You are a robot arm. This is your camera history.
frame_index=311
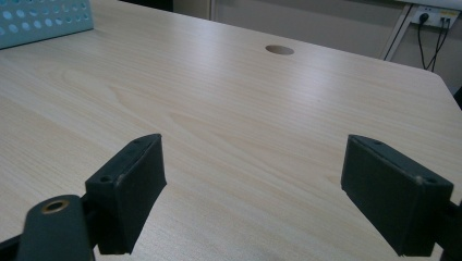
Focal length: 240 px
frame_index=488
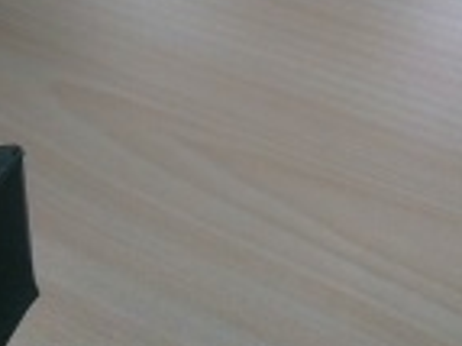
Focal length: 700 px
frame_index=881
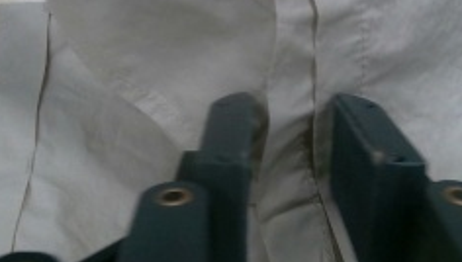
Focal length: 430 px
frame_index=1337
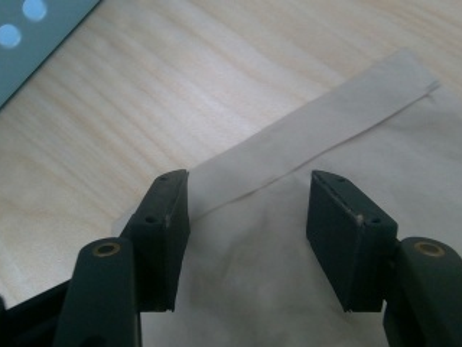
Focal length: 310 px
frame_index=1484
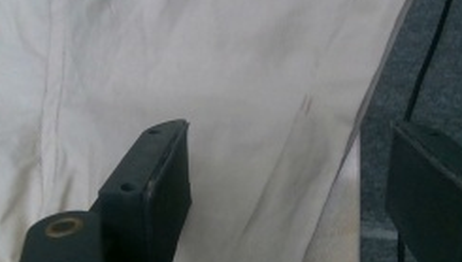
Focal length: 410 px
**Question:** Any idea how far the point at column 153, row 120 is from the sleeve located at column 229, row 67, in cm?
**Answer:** Around 3.2 cm.

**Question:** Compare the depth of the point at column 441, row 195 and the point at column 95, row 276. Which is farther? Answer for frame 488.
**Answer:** My answer is the point at column 441, row 195.

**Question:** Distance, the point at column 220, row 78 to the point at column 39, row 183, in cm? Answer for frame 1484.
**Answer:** I'd say 6.9 cm.

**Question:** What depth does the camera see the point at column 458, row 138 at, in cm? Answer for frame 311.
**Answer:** It's roughly 23.3 cm from the lens.

